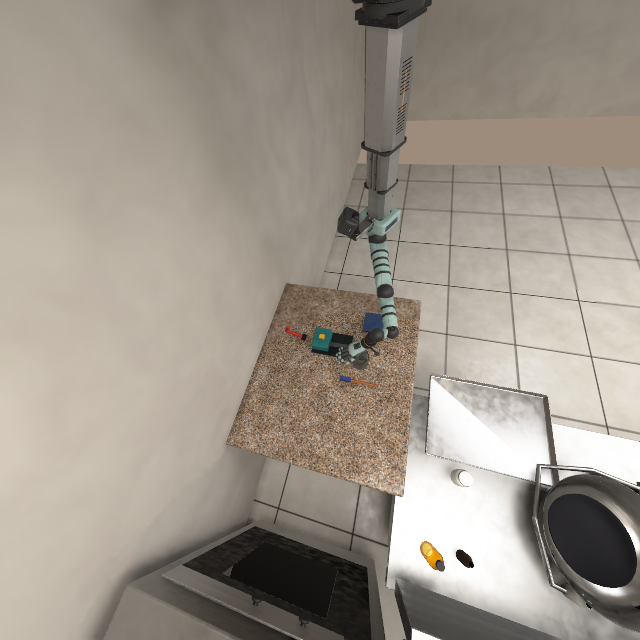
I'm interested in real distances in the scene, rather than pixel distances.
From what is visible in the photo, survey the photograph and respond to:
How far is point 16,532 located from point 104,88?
116.7cm

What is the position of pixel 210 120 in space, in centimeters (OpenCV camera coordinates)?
(-44.8, -81.5, 108.9)

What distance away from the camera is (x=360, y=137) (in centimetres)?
417.5

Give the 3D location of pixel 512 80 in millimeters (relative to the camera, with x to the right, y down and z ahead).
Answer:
(2802, -3486, 3878)

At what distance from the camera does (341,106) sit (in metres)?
2.890

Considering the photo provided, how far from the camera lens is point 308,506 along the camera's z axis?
6.930ft

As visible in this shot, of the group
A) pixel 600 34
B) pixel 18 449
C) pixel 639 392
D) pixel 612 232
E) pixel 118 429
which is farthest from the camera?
pixel 600 34

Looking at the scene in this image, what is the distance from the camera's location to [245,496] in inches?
79.29

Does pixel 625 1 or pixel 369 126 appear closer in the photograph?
pixel 369 126

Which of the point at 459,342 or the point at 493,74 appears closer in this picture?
the point at 459,342

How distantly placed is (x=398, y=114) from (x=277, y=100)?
92.9cm

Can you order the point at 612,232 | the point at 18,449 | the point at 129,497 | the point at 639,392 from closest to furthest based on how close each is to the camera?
1. the point at 18,449
2. the point at 129,497
3. the point at 639,392
4. the point at 612,232

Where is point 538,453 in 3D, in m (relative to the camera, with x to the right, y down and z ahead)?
(1.147, 0.701, 1.398)

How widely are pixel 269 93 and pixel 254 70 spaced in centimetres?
17.0

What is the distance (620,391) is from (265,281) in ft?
9.872

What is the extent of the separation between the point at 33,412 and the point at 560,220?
455.6cm

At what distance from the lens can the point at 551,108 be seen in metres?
4.035

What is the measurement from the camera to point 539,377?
7.688 feet

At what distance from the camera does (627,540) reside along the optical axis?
3.868ft

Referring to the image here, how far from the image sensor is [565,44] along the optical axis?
3.467 meters

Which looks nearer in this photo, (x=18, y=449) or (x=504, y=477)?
(x=18, y=449)

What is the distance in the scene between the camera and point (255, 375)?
5.875 ft

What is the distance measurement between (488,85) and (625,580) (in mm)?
5564
